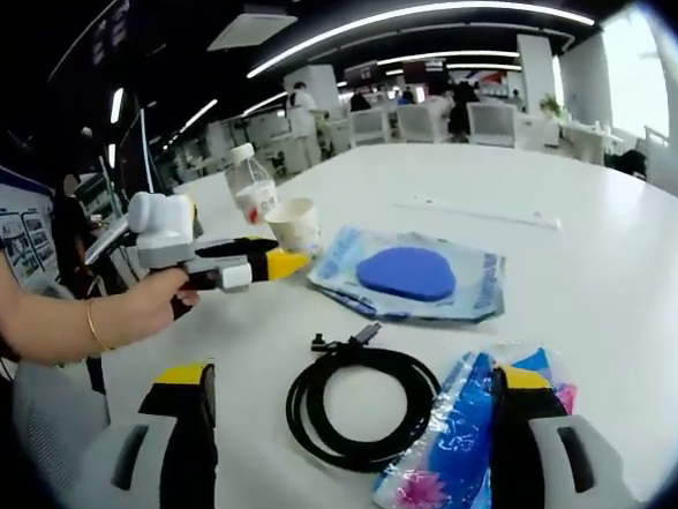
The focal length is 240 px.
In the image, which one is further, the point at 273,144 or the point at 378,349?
the point at 273,144

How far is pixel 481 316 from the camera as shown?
0.18 meters

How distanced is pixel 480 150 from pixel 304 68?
5.44m

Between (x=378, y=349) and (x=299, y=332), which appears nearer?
(x=378, y=349)

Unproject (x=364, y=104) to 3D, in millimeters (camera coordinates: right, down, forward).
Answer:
(318, -1950, 2727)

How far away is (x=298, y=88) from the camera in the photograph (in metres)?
2.88

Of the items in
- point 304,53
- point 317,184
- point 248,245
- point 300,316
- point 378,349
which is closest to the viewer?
point 378,349

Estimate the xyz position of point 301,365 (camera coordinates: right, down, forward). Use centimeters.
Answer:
(-3.5, 10.1, 20.5)

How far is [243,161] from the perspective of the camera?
0.995 feet

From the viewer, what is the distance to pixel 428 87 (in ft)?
8.16

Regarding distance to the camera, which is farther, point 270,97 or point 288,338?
point 270,97

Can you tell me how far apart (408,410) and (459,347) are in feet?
0.23

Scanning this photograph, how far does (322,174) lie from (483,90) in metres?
5.67

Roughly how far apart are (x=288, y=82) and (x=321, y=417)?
6103mm

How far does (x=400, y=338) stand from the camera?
204 millimetres

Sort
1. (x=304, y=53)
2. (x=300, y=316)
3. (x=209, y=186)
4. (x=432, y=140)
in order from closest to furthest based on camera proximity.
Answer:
(x=300, y=316), (x=209, y=186), (x=432, y=140), (x=304, y=53)

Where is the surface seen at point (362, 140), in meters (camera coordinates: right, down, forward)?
(0.279, -1.398, 2.746)

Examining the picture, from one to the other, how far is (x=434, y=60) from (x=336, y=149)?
6.475ft

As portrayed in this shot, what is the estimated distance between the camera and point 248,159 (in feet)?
1.01

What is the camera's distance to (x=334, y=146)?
340.5 cm

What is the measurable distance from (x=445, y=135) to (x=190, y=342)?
2.51 meters

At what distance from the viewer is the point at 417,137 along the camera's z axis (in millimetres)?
2175

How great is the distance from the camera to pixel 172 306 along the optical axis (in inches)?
8.31
